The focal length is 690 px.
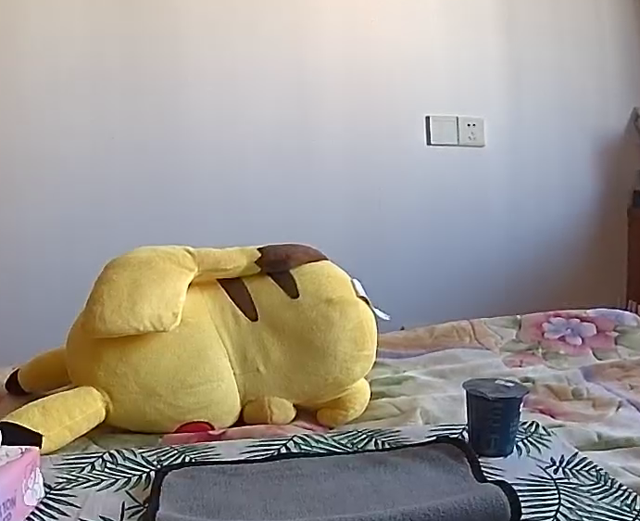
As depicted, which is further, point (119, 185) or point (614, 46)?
point (614, 46)

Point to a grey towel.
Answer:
[328,499]

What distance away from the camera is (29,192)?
1.735 meters

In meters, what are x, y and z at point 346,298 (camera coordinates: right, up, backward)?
(0.033, -0.046, -0.851)

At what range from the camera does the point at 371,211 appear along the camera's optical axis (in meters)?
1.901

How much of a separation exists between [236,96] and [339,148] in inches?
12.07

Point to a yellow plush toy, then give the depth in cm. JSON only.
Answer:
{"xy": [226, 341], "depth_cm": 81.5}

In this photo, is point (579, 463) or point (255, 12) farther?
point (255, 12)

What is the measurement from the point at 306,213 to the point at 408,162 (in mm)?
321

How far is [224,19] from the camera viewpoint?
1.782 m

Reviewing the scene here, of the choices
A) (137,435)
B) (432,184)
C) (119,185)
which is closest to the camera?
(137,435)

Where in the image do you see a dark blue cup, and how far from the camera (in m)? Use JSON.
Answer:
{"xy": [495, 415], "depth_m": 0.656}

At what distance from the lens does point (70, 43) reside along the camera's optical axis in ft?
5.620

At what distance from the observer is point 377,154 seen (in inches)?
74.42

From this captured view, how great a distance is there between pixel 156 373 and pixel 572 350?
2.273 feet

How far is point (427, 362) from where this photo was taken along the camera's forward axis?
1062mm

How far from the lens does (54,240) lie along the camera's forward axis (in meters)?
1.760

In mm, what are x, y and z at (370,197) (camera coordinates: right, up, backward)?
(140, 174, -1898)

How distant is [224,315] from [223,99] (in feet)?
3.632

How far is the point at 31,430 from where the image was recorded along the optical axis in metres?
0.669
